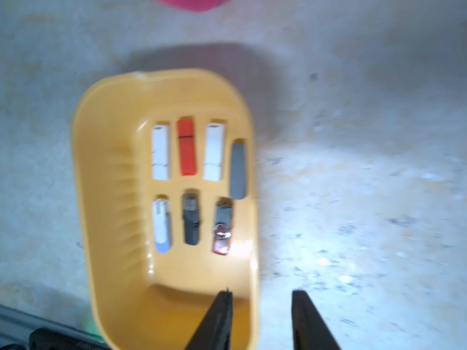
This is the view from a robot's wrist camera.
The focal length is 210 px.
**Question:** Tell me the up/down offset of the slim grey USB flash drive relative to the end effector's line of sight in the wrist image. Measure in m. Count down as positive.
**Answer:** -0.002

**Question:** How far apart sideways are the gripper tips and the shallow yellow plastic storage box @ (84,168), and in what direction, in m? Count right as positive.
**Answer:** -0.143

**Question:** How far am I from the white plastic stick, measured at the fingertips, in m?
**Answer:** 0.154

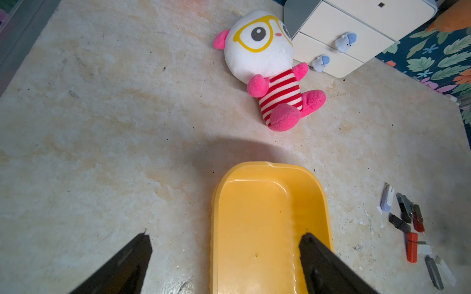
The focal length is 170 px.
**Question:** How far apart sideways are the gripper tips and the yellow box @ (267,203), and in what direction, in m? Use signs: + is right.
**Answer:** +0.063

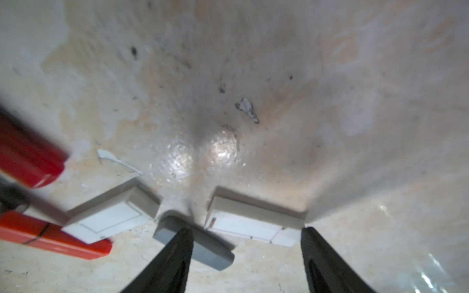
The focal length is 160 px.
**Question:** How far apart sideways are the gripper tips and the grey usb stick @ (215,253), and in what direction, in m? Positive means right.
**Answer:** -0.016

